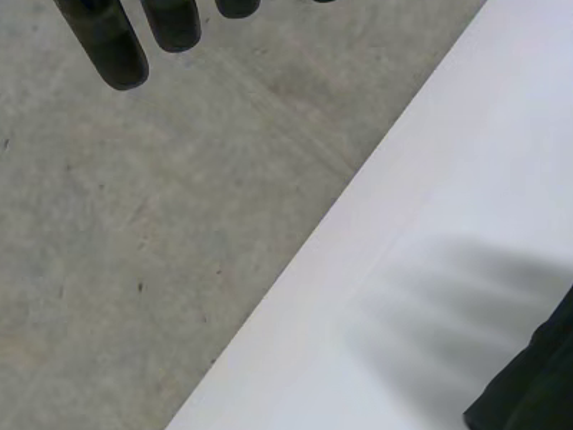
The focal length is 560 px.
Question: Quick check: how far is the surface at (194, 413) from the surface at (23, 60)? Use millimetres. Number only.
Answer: 335

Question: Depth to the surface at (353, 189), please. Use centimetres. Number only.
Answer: 54.8

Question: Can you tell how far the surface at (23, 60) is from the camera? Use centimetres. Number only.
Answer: 48.7

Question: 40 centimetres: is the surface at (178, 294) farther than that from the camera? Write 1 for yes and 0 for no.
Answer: 1

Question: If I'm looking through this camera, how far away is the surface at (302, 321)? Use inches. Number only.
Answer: 17.8

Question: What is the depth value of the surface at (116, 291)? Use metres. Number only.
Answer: 0.524

